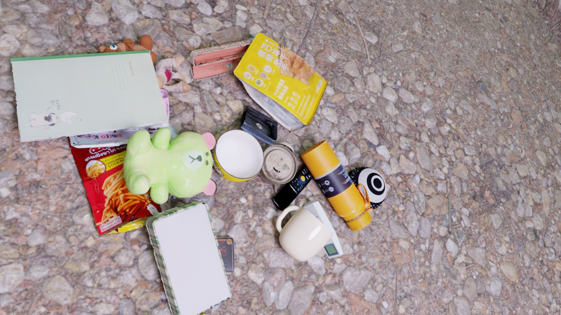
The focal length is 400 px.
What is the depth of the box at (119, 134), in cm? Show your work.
Edge pixels: (70, 136), (169, 114)
Real size across the view ≈ 20.6 cm
Size in pixels = √((169 - 70)² + (136 - 114)²) = 101 px
Depth = focal length · real size / size in pixels = 400 · 20.6 / 101 = 81.6 cm
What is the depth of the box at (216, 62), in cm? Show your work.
Edge pixels: (189, 55), (251, 43)
Real size across the view ≈ 15.5 cm
Size in pixels = √((251 - 189)² + (55 - 43)²) = 63 px
Depth = focal length · real size / size in pixels = 400 · 15.5 / 63 = 98.4 cm
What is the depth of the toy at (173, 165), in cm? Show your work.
Edge pixels: (123, 165), (213, 165)
Real size across the view ≈ 17.4 cm
Size in pixels = 213 - 123 = 90 px
Depth = focal length · real size / size in pixels = 400 · 17.4 / 90 = 77.3 cm
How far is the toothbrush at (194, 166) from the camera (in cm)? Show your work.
Edge pixels: (199, 150), (185, 198)
Real size across the view ≈ 10.8 cm
Size in pixels = √((199 - 185)² + (198 - 150)²) = 50 px
Depth = focal length · real size / size in pixels = 400 · 10.8 / 50 = 86.4 cm
